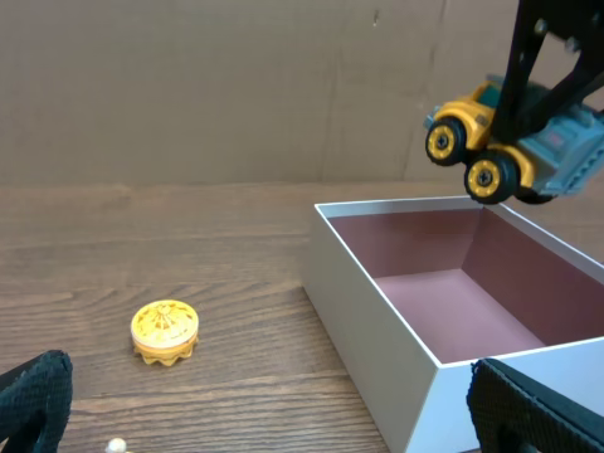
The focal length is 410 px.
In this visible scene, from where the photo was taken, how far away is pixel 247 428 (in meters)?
0.268

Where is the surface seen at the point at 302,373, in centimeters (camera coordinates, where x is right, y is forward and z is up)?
(0.0, 31.5, -11.3)

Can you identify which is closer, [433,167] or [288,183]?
[288,183]

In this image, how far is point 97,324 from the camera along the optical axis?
0.332 m

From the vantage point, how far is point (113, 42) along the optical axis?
485 millimetres

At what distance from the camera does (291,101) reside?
1.901 ft

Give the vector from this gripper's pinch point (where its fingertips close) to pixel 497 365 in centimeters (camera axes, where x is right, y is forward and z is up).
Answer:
(5.0, -0.4, 0.4)

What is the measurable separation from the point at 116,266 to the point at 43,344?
11.3cm

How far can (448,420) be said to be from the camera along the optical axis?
242mm

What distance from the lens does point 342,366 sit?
32.7 cm

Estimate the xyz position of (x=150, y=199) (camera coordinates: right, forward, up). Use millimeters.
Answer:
(-206, 540, 36)

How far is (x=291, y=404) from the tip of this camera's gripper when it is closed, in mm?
215

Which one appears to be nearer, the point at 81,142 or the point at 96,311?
the point at 96,311

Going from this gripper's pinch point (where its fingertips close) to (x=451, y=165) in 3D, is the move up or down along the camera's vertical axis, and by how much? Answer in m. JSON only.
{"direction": "up", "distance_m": 0.075}

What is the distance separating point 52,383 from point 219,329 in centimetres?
27.0

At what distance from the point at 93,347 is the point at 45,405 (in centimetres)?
26.1

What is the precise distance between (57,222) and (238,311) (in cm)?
26.6

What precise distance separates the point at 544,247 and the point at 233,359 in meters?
0.283

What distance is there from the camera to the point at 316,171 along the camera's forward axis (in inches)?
25.38

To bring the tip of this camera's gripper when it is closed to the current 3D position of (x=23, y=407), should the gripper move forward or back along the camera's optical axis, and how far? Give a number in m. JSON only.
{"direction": "back", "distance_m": 0.022}

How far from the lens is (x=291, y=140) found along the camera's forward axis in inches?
23.93

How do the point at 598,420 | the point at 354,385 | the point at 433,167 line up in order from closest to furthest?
1. the point at 598,420
2. the point at 354,385
3. the point at 433,167

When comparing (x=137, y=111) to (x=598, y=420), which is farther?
(x=137, y=111)

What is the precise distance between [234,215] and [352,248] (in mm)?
189

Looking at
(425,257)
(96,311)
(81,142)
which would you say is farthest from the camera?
(81,142)

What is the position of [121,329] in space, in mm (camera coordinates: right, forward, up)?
(-151, 330, -86)

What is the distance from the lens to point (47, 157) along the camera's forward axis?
0.528 m
